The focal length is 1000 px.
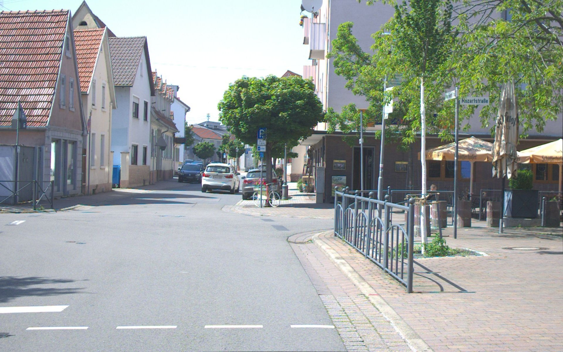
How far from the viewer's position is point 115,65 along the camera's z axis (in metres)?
49.4

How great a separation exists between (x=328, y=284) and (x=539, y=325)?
13.2 ft

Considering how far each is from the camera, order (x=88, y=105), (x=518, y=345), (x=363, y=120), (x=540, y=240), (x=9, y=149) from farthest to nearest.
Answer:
(x=88, y=105)
(x=363, y=120)
(x=9, y=149)
(x=540, y=240)
(x=518, y=345)

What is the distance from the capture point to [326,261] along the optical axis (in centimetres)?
1631

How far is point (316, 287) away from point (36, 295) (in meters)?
3.26

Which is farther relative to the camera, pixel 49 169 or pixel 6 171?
pixel 49 169

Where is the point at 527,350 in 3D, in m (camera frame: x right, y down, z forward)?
(1.93, 1.37, 7.82)

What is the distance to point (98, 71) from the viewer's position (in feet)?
150

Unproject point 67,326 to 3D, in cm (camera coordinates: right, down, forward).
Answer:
(-192, 139, 911)

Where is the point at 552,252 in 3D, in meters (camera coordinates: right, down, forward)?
(4.42, 1.28, 16.30)

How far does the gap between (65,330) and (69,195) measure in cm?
3207

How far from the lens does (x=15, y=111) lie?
38618 mm

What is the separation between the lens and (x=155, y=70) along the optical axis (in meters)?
64.0

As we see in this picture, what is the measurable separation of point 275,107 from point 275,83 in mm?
1514

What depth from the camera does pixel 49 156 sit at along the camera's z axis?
1475 inches

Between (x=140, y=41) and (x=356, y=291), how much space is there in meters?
51.5

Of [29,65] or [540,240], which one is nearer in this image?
[540,240]

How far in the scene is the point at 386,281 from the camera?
40.4 ft

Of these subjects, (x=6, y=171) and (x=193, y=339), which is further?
(x=6, y=171)

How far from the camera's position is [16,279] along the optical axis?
13.2 meters

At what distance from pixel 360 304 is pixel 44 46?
32.1m

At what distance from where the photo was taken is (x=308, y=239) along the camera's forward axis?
21.9 meters

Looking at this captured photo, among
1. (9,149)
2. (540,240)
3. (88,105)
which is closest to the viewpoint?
(540,240)
